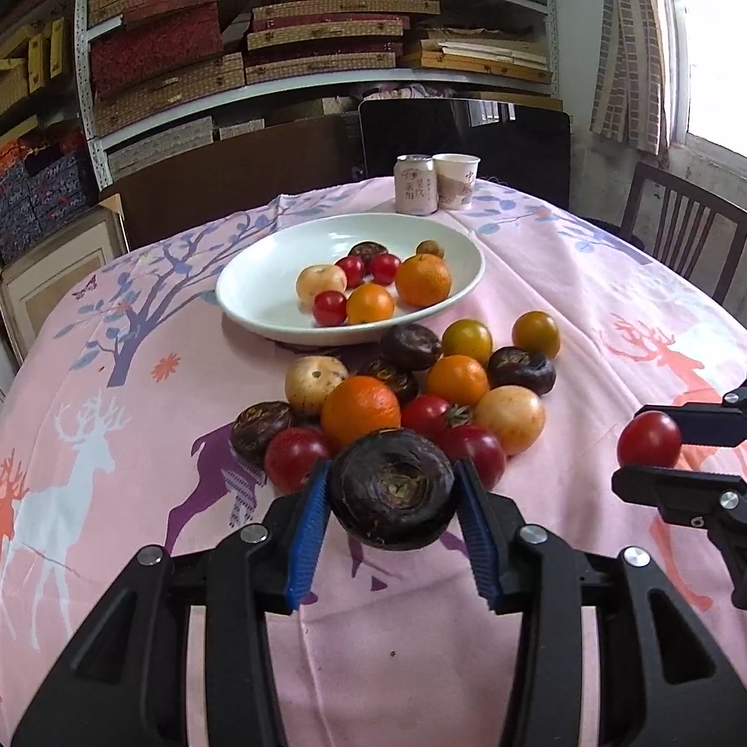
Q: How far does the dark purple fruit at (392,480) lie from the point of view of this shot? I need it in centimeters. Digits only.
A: 10.8
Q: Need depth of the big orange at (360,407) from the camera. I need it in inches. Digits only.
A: 7.2
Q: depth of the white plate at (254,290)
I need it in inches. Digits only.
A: 12.9
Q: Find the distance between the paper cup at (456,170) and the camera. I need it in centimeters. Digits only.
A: 45.4
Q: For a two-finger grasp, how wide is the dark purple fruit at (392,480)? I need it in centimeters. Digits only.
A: 3.9
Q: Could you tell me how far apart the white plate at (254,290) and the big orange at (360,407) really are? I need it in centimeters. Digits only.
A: 21.4
